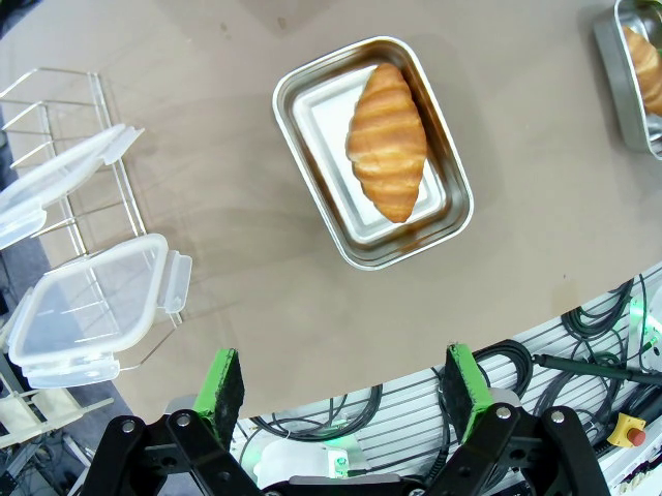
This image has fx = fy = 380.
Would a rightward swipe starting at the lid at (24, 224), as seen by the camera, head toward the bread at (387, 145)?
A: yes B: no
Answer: A
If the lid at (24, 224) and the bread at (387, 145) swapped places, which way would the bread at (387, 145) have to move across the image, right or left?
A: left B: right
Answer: A
